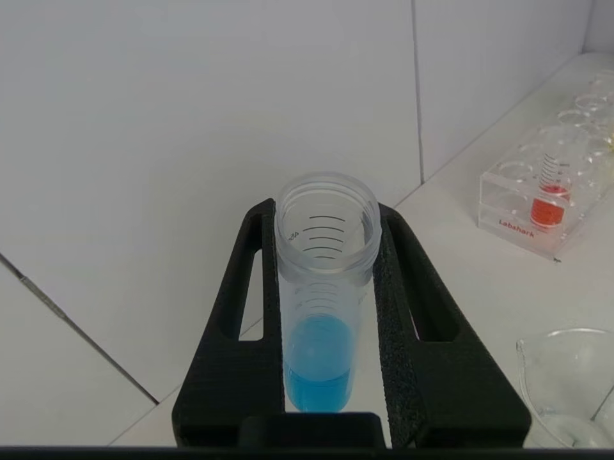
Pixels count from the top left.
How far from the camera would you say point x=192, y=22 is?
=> 26.4 centimetres.
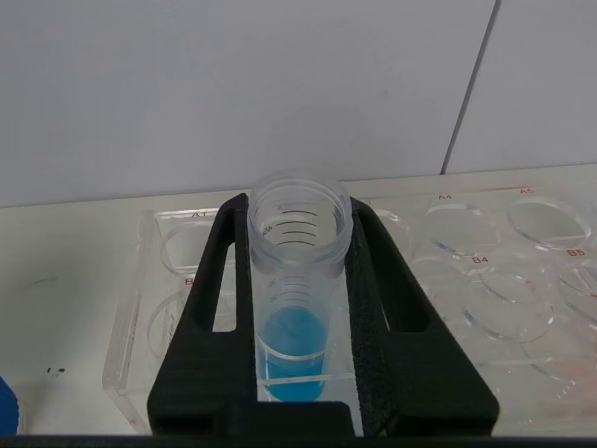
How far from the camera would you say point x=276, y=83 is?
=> 25.1 centimetres.
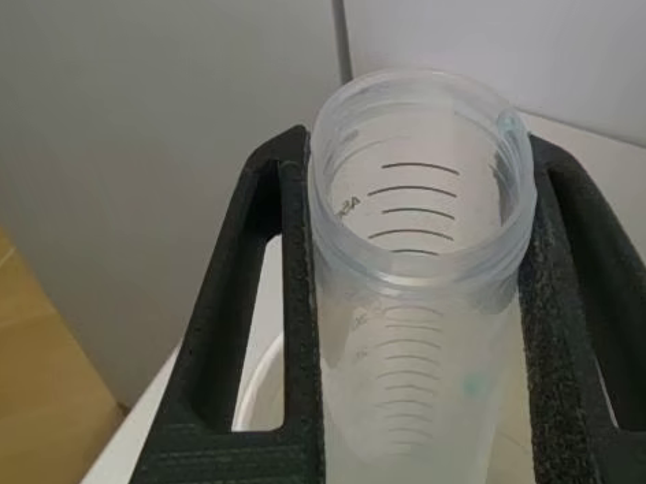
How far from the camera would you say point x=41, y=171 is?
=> 72.0 centimetres.
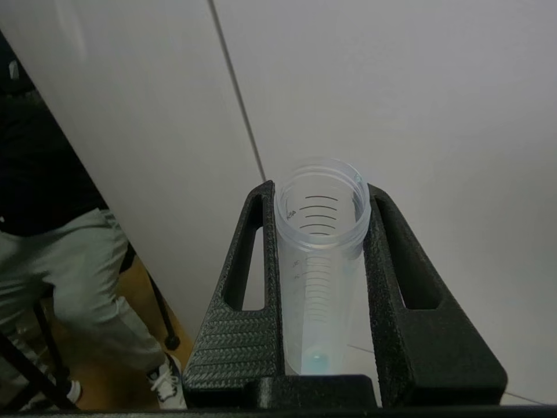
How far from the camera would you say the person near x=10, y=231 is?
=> 132.5 centimetres.
